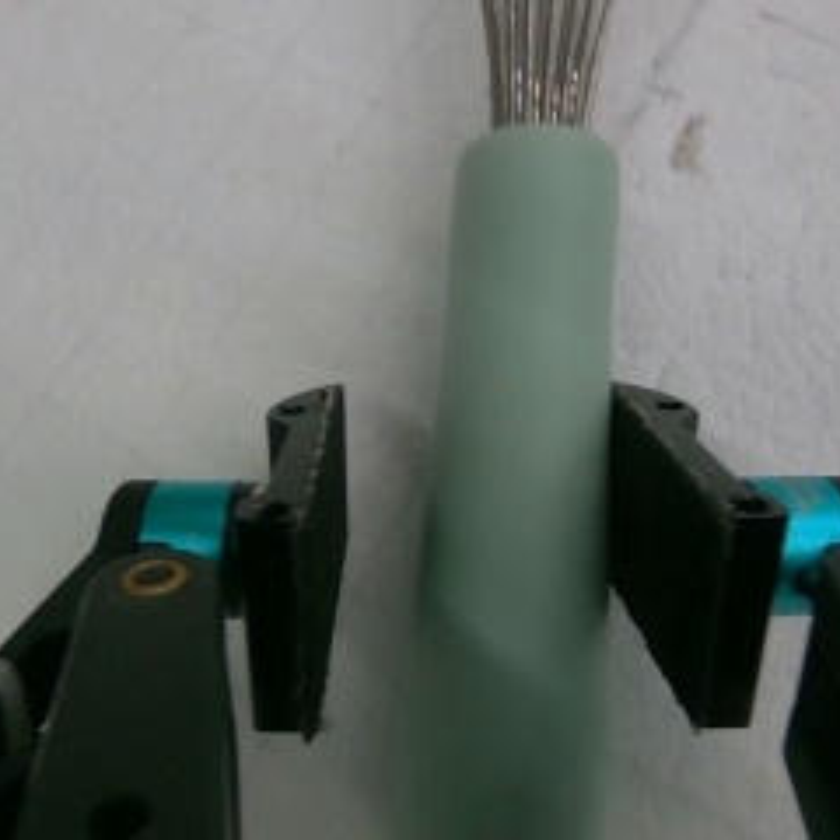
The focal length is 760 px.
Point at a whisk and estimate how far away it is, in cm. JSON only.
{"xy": [505, 687], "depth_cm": 7.6}
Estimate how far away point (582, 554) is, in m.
0.081
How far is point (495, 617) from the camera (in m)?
0.078
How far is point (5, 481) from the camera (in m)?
0.116
